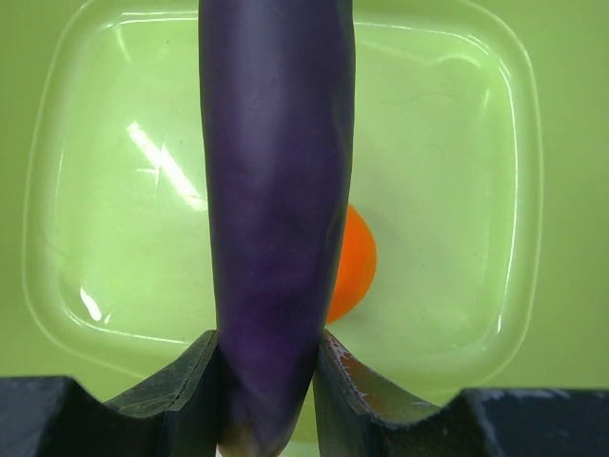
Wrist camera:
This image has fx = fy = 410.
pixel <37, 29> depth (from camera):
24.3 centimetres
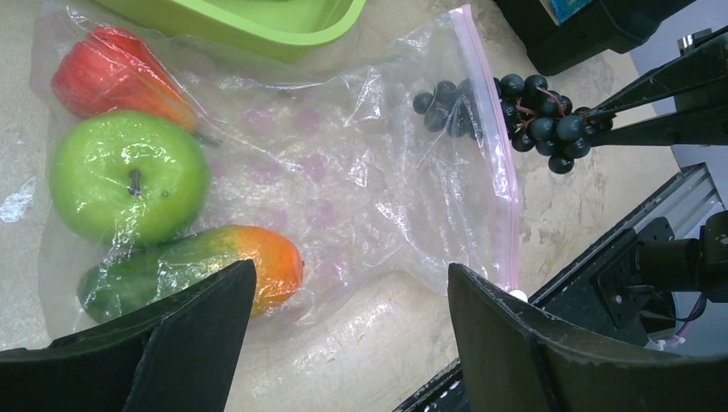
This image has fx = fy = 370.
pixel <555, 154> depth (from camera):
28.4 centimetres
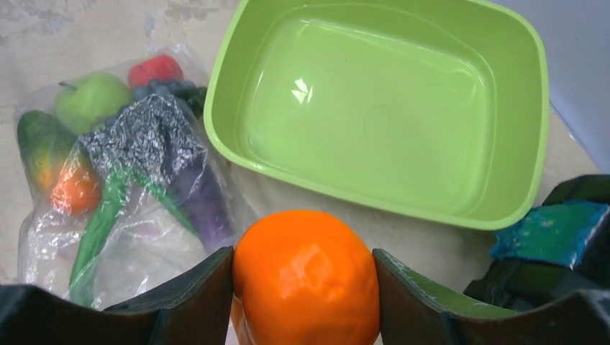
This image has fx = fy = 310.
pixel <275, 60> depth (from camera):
42.1 centimetres
